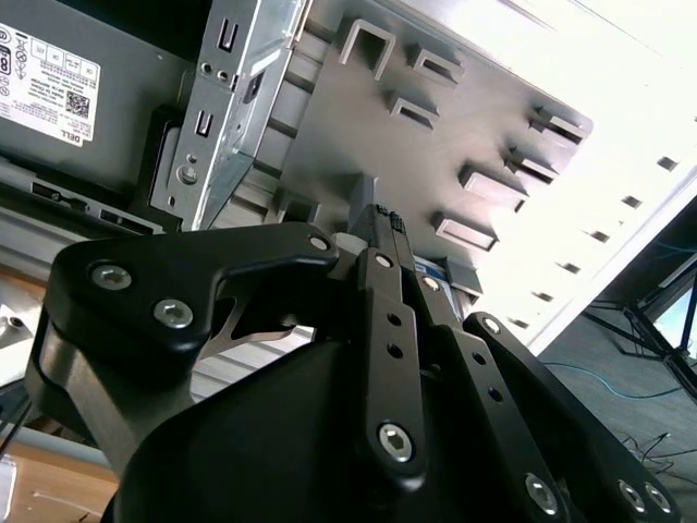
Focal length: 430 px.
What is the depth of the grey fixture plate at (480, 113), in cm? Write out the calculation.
Physical size ~ 20.7 cm
Opposite edges: (310, 99), (535, 194)
Apparent size = sqrt((535 - 310)**2 + (194 - 99)**2) = 244 px
Depth = focal length * physical size / apparent size = 430 * 20.7 / 244 = 36.5 cm
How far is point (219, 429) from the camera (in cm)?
6.2
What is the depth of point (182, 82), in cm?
19.0
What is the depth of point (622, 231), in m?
0.40
